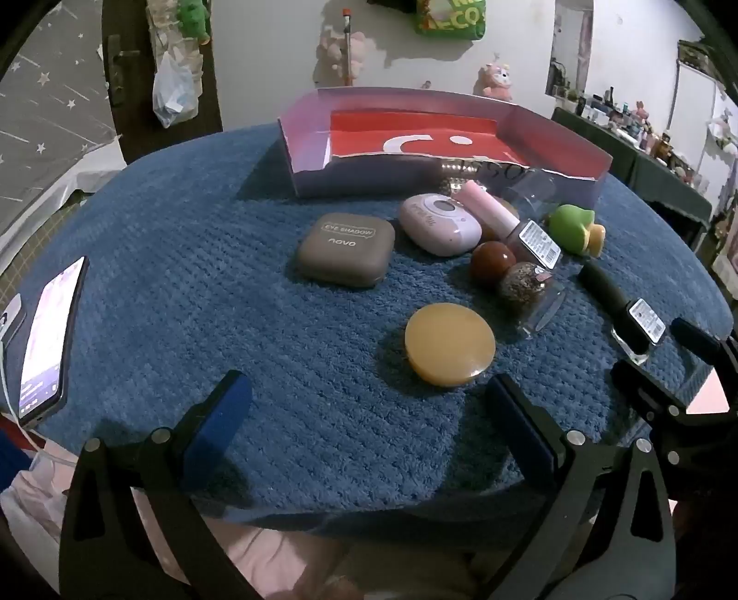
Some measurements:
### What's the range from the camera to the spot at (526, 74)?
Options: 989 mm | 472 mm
989 mm

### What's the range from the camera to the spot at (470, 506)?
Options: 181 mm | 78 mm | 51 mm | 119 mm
78 mm

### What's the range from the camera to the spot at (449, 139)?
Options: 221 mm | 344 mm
344 mm

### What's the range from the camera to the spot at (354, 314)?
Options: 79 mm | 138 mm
138 mm

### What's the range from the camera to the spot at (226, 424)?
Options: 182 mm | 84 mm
84 mm

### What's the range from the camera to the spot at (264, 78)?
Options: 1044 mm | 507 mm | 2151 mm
1044 mm

